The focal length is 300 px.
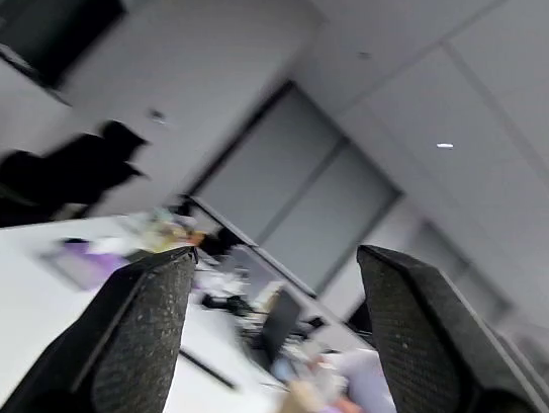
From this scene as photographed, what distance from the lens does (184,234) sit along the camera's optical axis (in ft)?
3.919

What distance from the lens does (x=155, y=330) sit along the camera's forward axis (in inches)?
2.70

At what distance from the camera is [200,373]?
60.7 centimetres

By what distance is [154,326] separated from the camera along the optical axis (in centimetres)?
6.8

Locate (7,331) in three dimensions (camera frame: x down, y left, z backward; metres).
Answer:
(0.153, 0.329, -0.359)

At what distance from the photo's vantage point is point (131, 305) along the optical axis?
6.0 cm

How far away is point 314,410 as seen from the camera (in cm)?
26.6

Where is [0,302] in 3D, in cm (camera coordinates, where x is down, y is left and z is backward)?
(12.8, 36.6, -39.3)

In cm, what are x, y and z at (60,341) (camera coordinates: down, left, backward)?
(2.4, 3.9, -5.3)

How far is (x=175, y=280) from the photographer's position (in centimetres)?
8.1

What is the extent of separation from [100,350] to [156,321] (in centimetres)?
1.9

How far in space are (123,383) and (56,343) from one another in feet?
0.046

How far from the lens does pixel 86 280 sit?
22.08 inches

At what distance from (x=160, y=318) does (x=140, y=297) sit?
12 millimetres

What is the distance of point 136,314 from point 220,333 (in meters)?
0.924

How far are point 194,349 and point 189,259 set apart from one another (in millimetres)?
687

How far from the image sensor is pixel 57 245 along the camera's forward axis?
64.3cm
